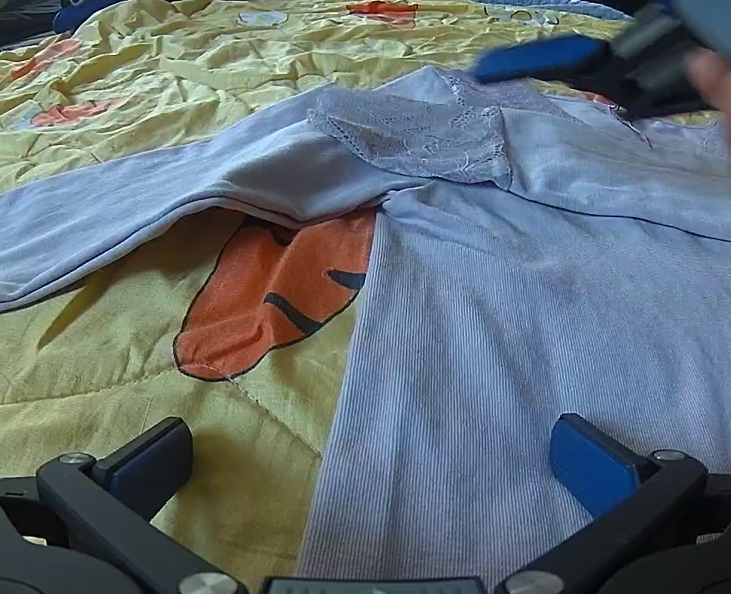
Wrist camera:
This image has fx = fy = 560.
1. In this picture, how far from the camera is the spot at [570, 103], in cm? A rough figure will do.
35 centimeters
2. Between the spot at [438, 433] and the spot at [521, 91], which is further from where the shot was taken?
the spot at [521, 91]
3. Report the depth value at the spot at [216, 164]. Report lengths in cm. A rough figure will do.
27 centimeters
